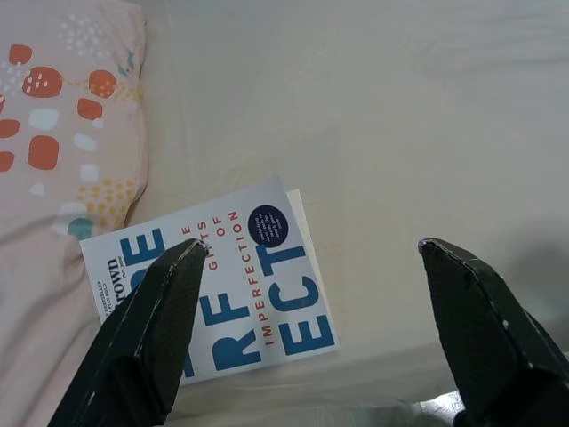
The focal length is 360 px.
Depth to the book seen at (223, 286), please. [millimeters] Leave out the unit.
304
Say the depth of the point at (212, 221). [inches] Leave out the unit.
12.1
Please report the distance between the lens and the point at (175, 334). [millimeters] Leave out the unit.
83
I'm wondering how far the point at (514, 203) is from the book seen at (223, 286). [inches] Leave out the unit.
10.1
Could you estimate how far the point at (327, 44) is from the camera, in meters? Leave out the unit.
0.426
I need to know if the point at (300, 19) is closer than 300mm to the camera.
no
